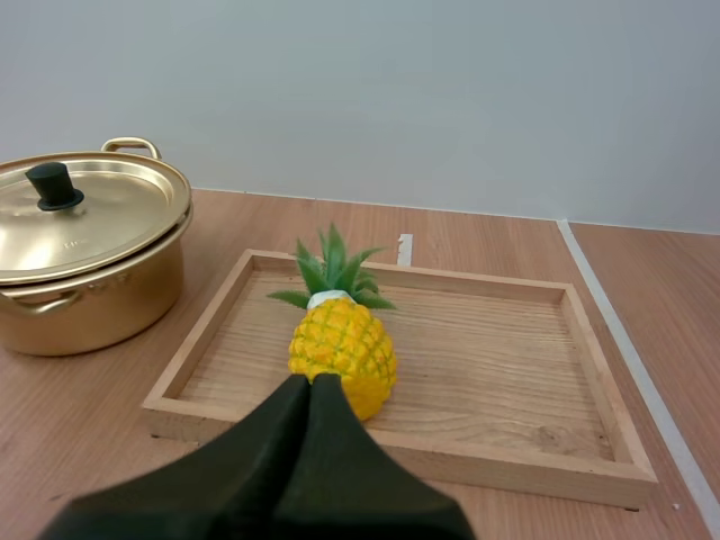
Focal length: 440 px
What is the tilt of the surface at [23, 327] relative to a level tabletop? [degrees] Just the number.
78
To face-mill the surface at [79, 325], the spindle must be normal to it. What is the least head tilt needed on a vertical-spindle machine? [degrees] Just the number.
78
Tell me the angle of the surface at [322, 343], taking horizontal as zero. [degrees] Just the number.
25
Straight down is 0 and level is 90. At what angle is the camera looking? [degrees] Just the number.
55
